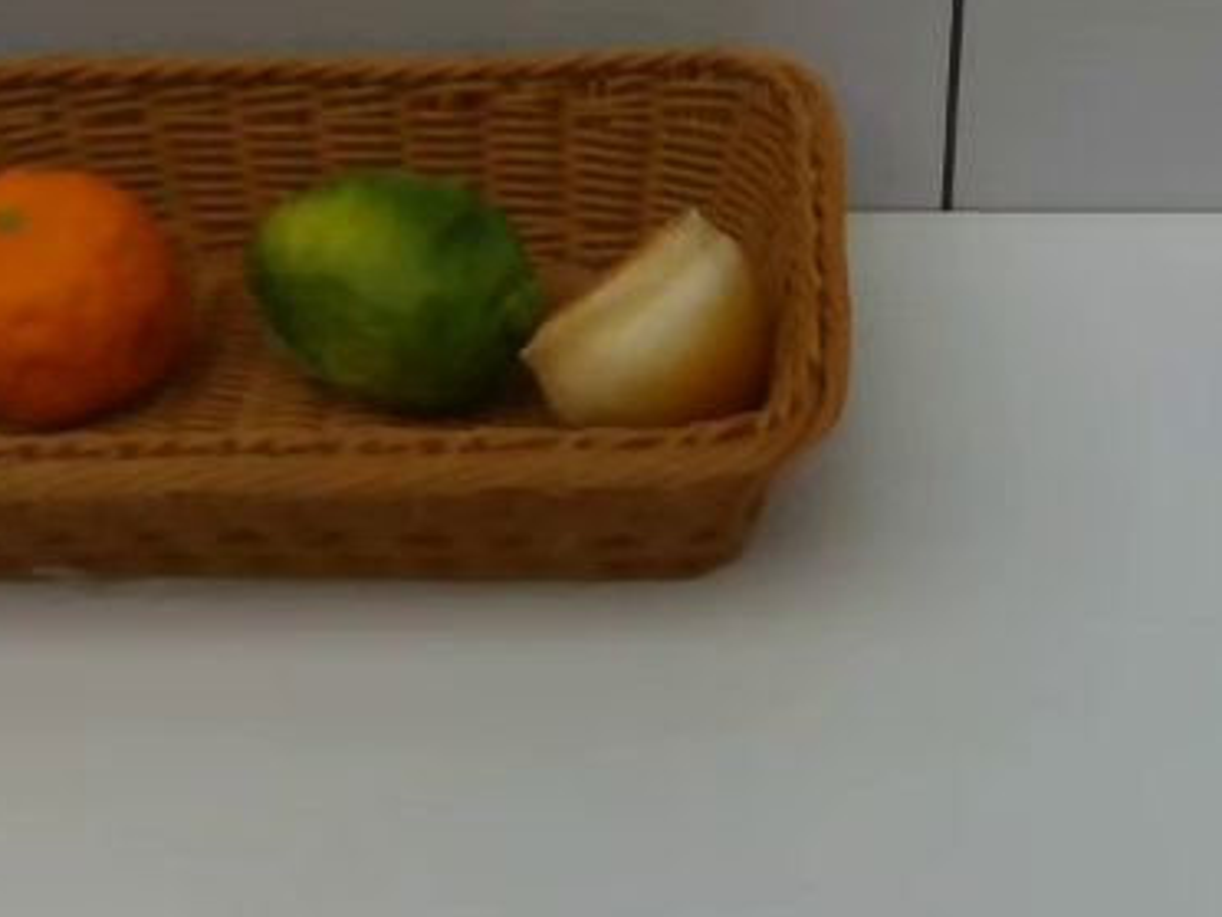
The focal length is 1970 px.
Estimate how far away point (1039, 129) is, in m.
0.662
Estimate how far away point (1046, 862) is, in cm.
47.7
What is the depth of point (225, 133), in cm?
61.4
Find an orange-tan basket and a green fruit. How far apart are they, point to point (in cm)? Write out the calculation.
Orange-tan basket: pixel (248, 471), depth ≈ 48.1 cm
Green fruit: pixel (395, 281), depth ≈ 53.5 cm
Offset in the image plane ≈ 6.3 cm
Depth offset = 53.5 - 48.1 = 5.4 cm
Distance = √(offset in the image plane² + depth offset²) = √(6.3² + 5.4²) = 8.3 cm
